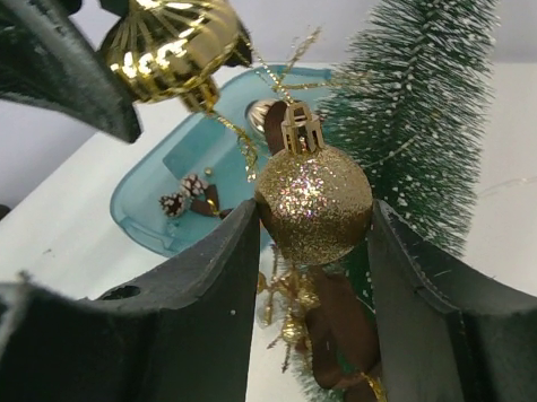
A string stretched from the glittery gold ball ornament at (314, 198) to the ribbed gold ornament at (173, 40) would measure 2 in.
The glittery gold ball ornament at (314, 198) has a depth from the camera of 5 in.
